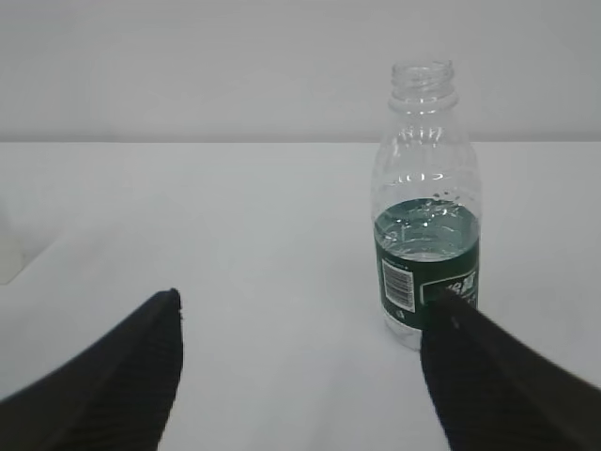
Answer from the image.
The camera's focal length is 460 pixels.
1. How far left/right must the TCP travel to sit in line with the dark green label at pixel (428, 282)? Tell me briefly.
7.4 cm right.
2. The bottle at pixel (428, 225): nearer than 30 cm to the end effector's fingertips?
Yes
3. Advance the TCP 5 cm along its approach direction: would it remain short of the dark green label at pixel (428, 282)?
Yes
